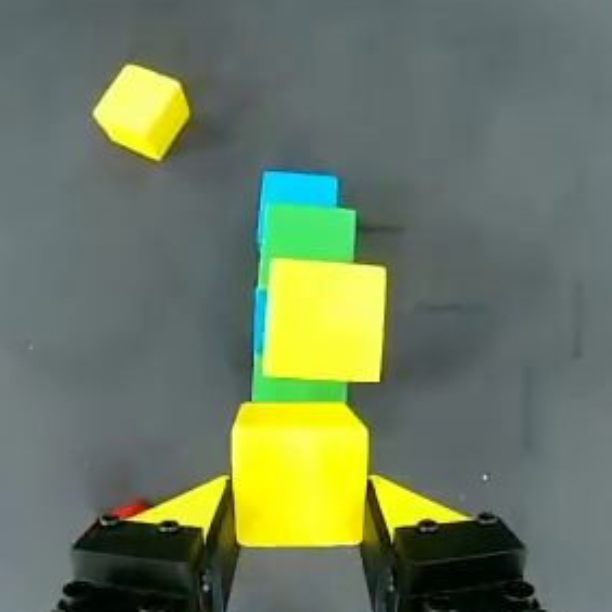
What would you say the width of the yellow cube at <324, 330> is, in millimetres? Approximately 28 millimetres
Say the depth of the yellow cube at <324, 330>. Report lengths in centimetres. Approximately 11.2 centimetres
